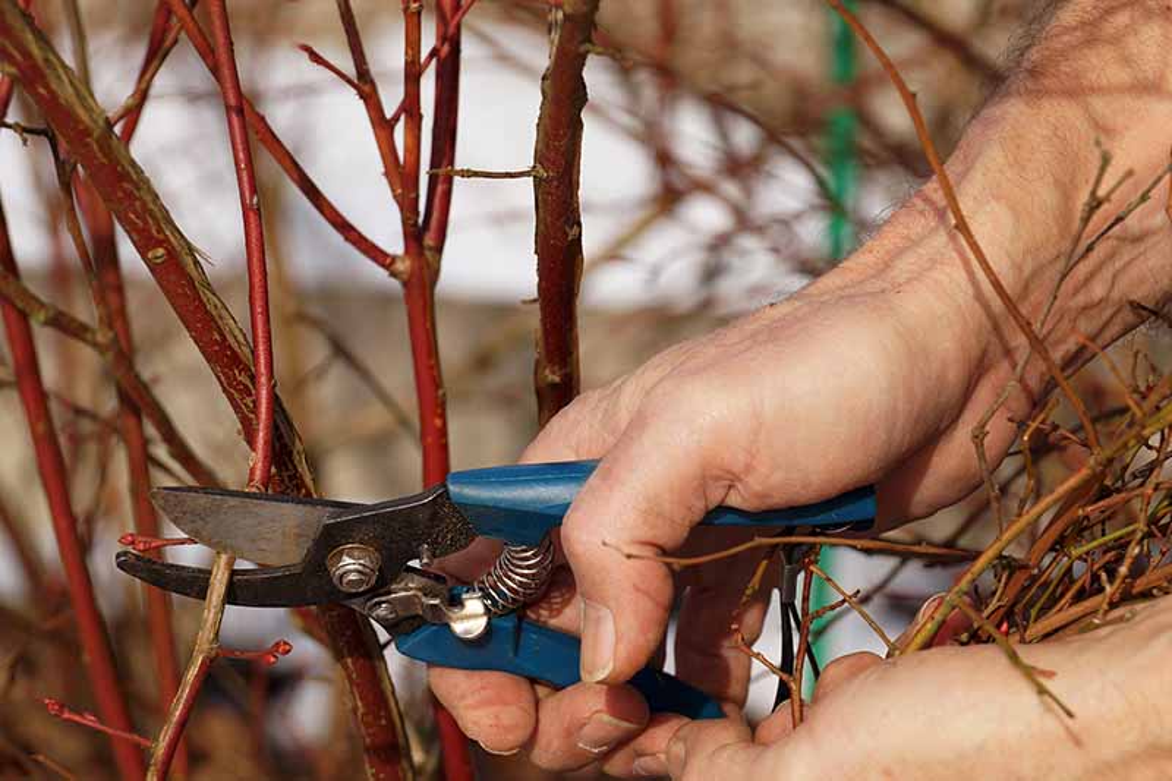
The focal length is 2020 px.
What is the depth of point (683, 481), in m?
0.508
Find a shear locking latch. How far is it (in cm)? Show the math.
Pixel: (427, 605)
Edges: (356, 600), (490, 617)
Span in the image = sqrt((490 - 356)^2 + (617 - 600)^2) = 135 px
Real span ≈ 3.7 cm
Depth = focal length * real span / span in the image = 2020 * 3.7 / 135 = 55.4 cm
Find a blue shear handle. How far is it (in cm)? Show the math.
Pixel: (560, 482)
Edges: (449, 494), (873, 515)
Span in the image = sqrt((873 - 449)^2 + (515 - 494)^2) = 425 px
Real span ≈ 11.1 cm
Depth = focal length * real span / span in the image = 2020 * 11.1 / 425 = 52.8 cm
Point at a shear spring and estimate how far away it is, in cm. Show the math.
Pixel: (516, 576)
Edges: (485, 605), (553, 544)
Span in the image = sqrt((553 - 485)^2 + (605 - 544)^2) = 91 px
Real span ≈ 2.5 cm
Depth = focal length * real span / span in the image = 2020 * 2.5 / 91 = 55.5 cm
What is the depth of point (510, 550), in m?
0.548
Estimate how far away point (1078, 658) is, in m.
0.480
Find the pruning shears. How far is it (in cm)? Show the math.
Pixel: (410, 544)
Edges: (117, 556), (868, 526)
Span in the image = sqrt((868 - 117)^2 + (556 - 526)^2) = 752 px
Real span ≈ 19.9 cm
Depth = focal length * real span / span in the image = 2020 * 19.9 / 752 = 53.5 cm
